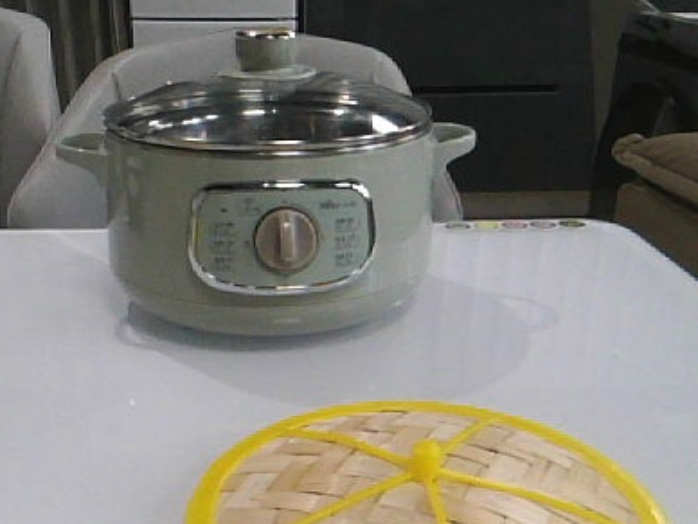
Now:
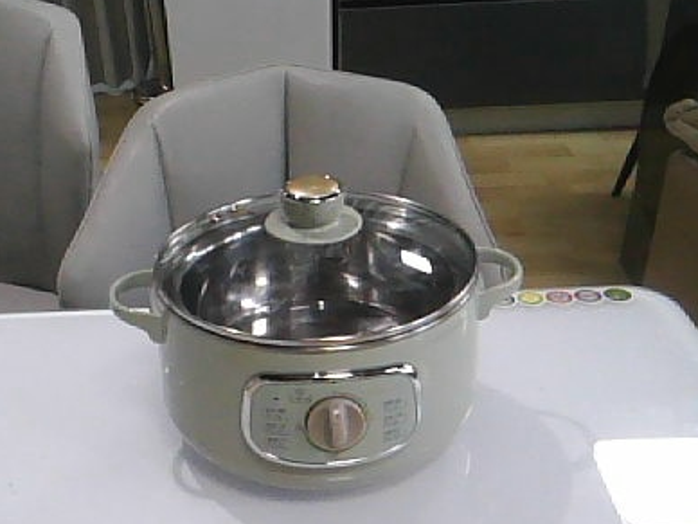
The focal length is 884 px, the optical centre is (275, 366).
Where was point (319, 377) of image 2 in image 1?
[268, 186]
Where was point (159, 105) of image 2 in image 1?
[120, 59]
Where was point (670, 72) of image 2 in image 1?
[616, 133]
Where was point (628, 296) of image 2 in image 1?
[583, 224]
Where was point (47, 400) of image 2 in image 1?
out of view
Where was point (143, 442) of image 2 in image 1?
[85, 312]
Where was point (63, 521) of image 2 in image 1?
out of view
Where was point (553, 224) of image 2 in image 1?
hidden
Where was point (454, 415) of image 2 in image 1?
[408, 263]
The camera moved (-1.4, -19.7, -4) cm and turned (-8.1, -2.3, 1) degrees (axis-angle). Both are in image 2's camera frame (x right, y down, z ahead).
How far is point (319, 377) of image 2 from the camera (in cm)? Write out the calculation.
In image 1: (268, 186)
Lens distortion: small
With the camera's turn undone = (268, 186) rotated by (8.1, 2.3, -1) degrees = (300, 51)
Parallax in y = 51 - 377 = -326 px
Pixels from centre = 51 - 366 = -315 px
Depth = (focal length * move down - pixels from centre * move ahead) / parallax = (884 * (-19.7) - (-315) * (-4)) / (-326) = (-17414.8 - 1260) / (-326) = -18674.8 / (-326) = 57.3 cm
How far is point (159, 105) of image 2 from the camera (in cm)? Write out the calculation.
In image 1: (120, 59)
Lens distortion: small
With the camera's turn undone = (120, 59) rotated by (8.1, 2.3, -1) degrees = (141, -84)
Parallax in y = -84 - 105 = -189 px
Pixels from centre = -84 - 366 = -450 px
Depth = (focal length * move down - pixels from centre * move ahead) / parallax = (884 * (-19.7) - (-450) * (-4)) / (-189) = (-17414.8 - 1800) / (-189) = -19214.8 / (-189) = 101.7 cm
